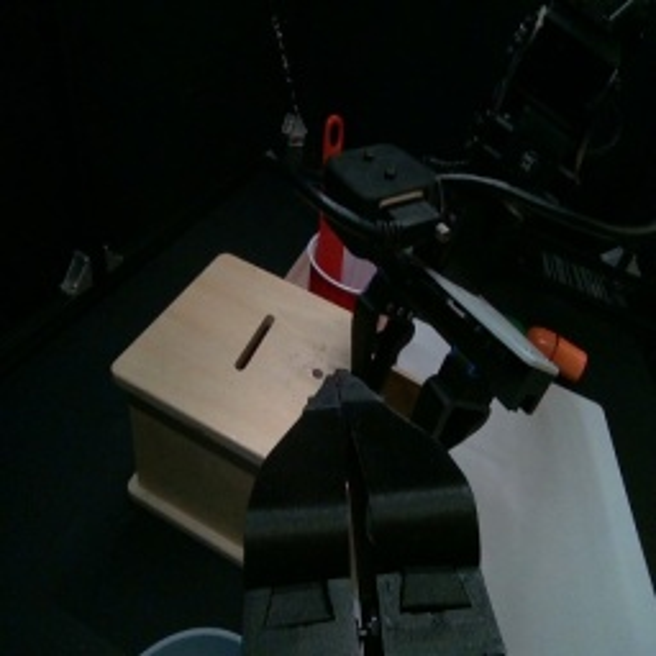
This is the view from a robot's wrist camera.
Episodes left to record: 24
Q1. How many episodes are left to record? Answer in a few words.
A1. 24 episodes

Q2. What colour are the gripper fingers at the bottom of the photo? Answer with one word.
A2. Black

Q3. Camera-wise, the wooden box near (221, 388) or the surface at (311, 119), which is closer?
A3. The wooden box near (221, 388)

Q4. In the actual world, the wooden box near (221, 388) is how far from the surface at (339, 111) in mm?
A4. 745 millimetres

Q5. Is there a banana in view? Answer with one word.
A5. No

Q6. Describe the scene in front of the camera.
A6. A black gripper points towards a light wooden box with a slot in its lid, set on a dark surface. Behind the box are a red cup holding something red and another black robot arm with cables, with a white surface to the right. The background is very dark.

